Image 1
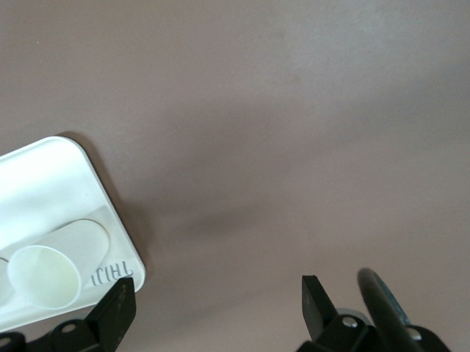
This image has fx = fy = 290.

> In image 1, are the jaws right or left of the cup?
right
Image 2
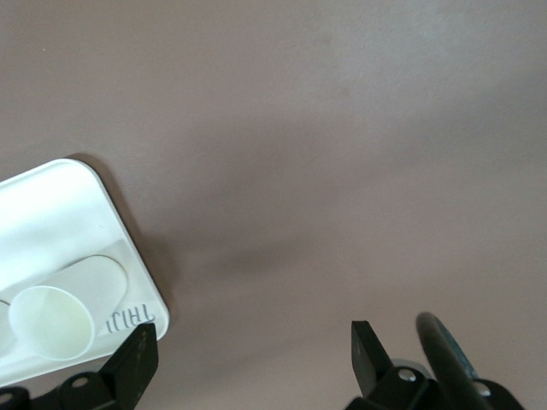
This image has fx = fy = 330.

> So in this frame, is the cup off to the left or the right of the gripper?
left
